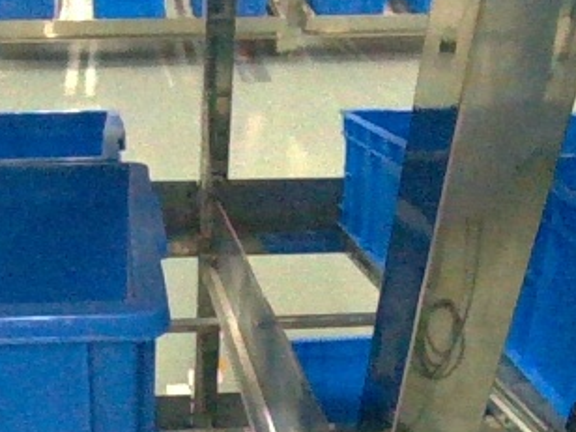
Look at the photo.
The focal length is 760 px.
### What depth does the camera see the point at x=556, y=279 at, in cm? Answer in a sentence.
In this image, the depth of the point at x=556, y=279 is roughly 59.4 cm.

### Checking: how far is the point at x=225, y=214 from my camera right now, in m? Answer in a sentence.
The point at x=225, y=214 has a depth from the camera of 1.008 m.

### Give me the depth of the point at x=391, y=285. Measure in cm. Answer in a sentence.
The point at x=391, y=285 sits 31.1 cm from the camera.

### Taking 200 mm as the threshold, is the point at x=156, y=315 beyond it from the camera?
yep

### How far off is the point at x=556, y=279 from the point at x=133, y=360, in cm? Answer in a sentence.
The point at x=556, y=279 lies at a distance from the point at x=133, y=360 of about 35.1 cm.

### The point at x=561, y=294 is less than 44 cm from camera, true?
nope

